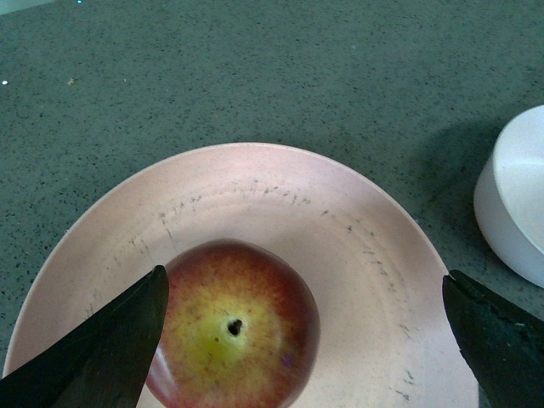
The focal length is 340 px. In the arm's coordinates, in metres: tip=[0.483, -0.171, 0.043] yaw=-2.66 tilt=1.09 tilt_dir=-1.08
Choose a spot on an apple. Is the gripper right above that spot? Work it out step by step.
Apple: pixel (239, 342)
Spot straight below the gripper: (295, 307)
Gap right in the picture ≈ -0.019 m
Gap up in the picture ≈ -0.013 m
Picture right, in the arm's axes = (cos(yaw), sin(yaw)) = (cos(-2.66), sin(-2.66)) = (-0.886, -0.463)
Picture up, in the arm's axes = (-sin(yaw), cos(yaw)) = (0.463, -0.886)
Move = gap right × picture right + gap up × picture up = -0.019 × (-0.886, -0.463) + (-0.013) × (0.463, -0.886) = (0.011, 0.020) m
Target = tip + move = (0.483, -0.171) + (0.011, 0.020) = (0.494, -0.151) m
Length of the move = √(0.011² + 0.020²) = 0.023 m
Lined up (within 0.02 m)? 0.023 ≥ 0.02, so no
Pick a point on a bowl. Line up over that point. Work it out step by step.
Bowl: pixel (514, 170)
Spot straight below the gripper: (295, 307)
Gap right in the picture ≈ 0.157 m
Gap up in the picture ≈ 0.110 m
Picture right, in the arm's axes = (cos(yaw), sin(yaw)) = (cos(-2.66), sin(-2.66)) = (-0.886, -0.463)
Picture up, in the arm's axes = (-sin(yaw), cos(yaw)) = (0.463, -0.886)
Move = gap right × picture right + gap up × picture up = 0.157 × (-0.886, -0.463) + 0.110 × (0.463, -0.886) = (-0.088, -0.170) m
Target = tip + move = (0.483, -0.171) + (-0.088, -0.170) = (0.395, -0.341) m
Length of the move = √((-0.088)² + (-0.170)²) = 0.191 m
Lined up already (within 0.02 m)? 0.191 ≥ 0.02, so no
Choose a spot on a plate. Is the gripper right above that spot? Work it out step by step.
Plate: pixel (372, 271)
Spot straight below the gripper: (295, 307)
Gap right in the picture ≈ 0.051 m
Gap up in the picture ≈ 0.040 m
Picture right, in the arm's axes = (cos(yaw), sin(yaw)) = (cos(-2.66), sin(-2.66)) = (-0.886, -0.463)
Picture up, in the arm's axes = (-sin(yaw), cos(yaw)) = (0.463, -0.886)
Move = gap right × picture right + gap up × picture up = 0.051 × (-0.886, -0.463) + 0.040 × (0.463, -0.886) = (-0.027, -0.059) m
Target = tip + move = (0.483, -0.171) + (-0.027, -0.059) = (0.456, -0.230) m
Length of the move = √((-0.027)² + (-0.059)²) = 0.065 m
Lined up (within 0.02 m)? 0.065 ≥ 0.02, so no
